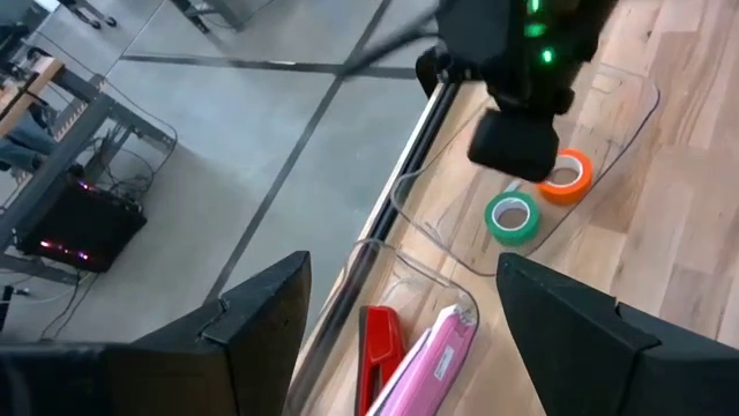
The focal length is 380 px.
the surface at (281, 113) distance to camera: 2381 millimeters
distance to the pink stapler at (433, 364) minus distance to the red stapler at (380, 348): -66 millimeters
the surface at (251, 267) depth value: 1883 millimeters
